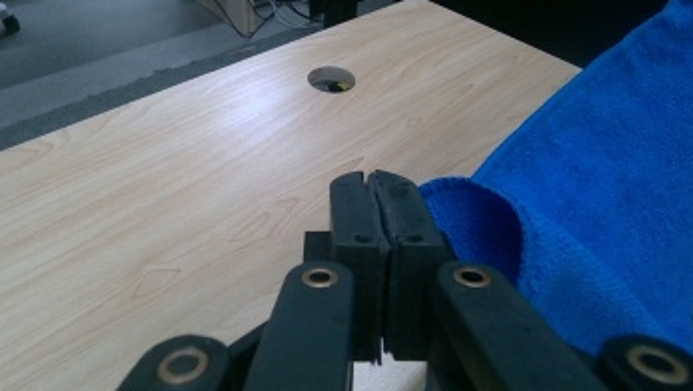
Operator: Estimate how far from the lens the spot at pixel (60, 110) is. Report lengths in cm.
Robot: That's 123.3 centimeters.
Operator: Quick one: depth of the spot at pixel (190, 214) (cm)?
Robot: 30.6 centimeters.
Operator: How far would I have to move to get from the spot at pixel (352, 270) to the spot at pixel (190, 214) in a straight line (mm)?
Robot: approx 254 millimeters
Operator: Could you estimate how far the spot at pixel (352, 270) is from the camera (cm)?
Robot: It's roughly 7.8 centimeters from the lens.
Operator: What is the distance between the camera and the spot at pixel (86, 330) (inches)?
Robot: Around 9.5 inches.
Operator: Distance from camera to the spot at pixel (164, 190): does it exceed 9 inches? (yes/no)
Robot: Yes.
